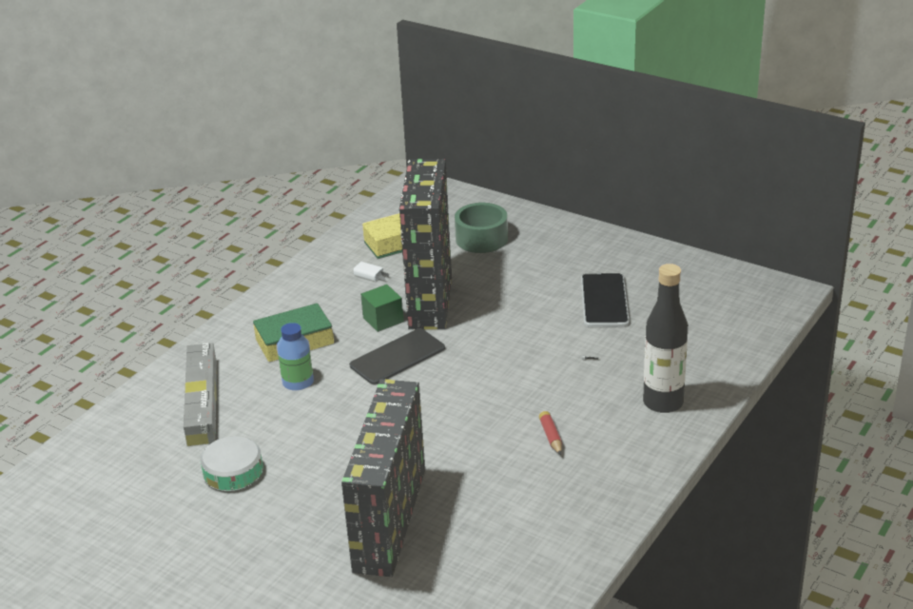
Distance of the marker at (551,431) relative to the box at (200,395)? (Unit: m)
0.52m.
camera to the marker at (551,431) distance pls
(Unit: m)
2.02m.
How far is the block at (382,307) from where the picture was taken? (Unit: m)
2.25m.
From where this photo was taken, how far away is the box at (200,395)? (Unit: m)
2.09m.
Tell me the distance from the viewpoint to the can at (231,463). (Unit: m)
1.96m.
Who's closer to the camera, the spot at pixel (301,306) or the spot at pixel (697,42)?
The spot at pixel (301,306).
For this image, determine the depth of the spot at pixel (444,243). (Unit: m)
2.24m.
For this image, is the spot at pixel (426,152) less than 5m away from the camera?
Yes.
